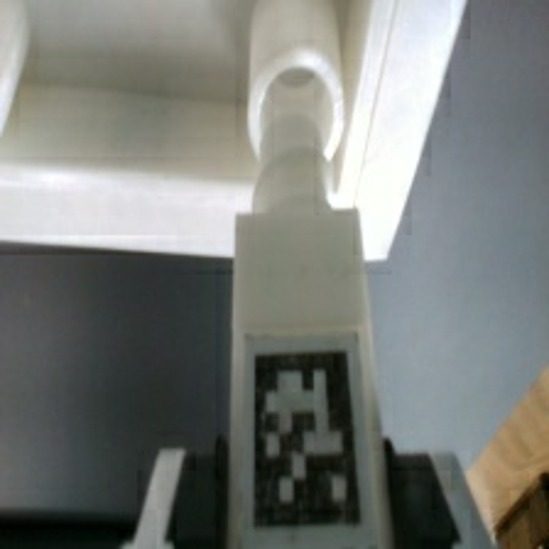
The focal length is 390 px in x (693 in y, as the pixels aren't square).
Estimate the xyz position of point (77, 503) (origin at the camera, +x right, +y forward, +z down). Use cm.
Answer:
(-20.8, 40.1, 13.6)

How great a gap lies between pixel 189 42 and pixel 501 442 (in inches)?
97.78

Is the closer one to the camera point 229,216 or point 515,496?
point 229,216

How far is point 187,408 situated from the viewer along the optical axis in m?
0.303

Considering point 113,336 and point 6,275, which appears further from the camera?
point 113,336

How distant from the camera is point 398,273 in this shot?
0.744 feet

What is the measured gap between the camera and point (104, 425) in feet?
1.032

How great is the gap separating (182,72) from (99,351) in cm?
15.3

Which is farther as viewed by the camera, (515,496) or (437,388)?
(515,496)

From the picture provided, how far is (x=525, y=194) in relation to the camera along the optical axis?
199mm

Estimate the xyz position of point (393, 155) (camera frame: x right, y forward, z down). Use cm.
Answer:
(4.2, 14.3, -2.4)

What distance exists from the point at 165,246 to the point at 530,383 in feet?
0.904

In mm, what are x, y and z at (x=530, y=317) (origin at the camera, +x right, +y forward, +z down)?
(162, 250, 17)

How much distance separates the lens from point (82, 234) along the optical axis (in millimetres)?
160

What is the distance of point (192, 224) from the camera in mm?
159

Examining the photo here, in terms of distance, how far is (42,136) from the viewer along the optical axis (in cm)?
14.9

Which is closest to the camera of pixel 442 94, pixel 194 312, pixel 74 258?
pixel 442 94

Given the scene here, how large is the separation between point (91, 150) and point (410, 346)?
0.207 meters

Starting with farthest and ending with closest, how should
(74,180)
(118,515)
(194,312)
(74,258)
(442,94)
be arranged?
(118,515) → (194,312) → (74,258) → (442,94) → (74,180)

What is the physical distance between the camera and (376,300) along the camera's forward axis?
9.43 inches

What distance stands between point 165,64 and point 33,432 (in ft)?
0.846

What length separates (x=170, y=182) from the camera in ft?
0.492
